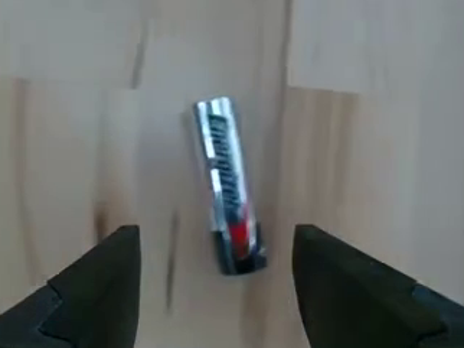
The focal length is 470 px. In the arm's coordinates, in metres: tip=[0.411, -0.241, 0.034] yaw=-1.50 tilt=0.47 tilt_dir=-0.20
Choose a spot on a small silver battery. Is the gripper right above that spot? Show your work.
Small silver battery: at (235, 223)
Where the gripper would land: (192, 239)
Error right in the image ≈ 0.011 m
Error up in the image ≈ 0.005 m
Image right, in the arm's axes = (cos(yaw), sin(yaw)) = (cos(-1.50), sin(-1.50)) = (0.071, -0.997)
Image up, in the arm's axes = (-sin(yaw), cos(yaw)) = (0.997, 0.071)
Move = error right * image right + error up * image up = 0.011 * (0.071, -0.997) + 0.005 * (0.997, 0.071) = (0.006, -0.011) m
Goal = tip + move = (0.411, -0.241) + (0.006, -0.011) = (0.417, -0.252) m
Length of the move = sqrt(0.006^2 + (-0.011)^2) = 0.013 m
Lined up (within 0.02 m)? 0.013 < 0.02, so yes
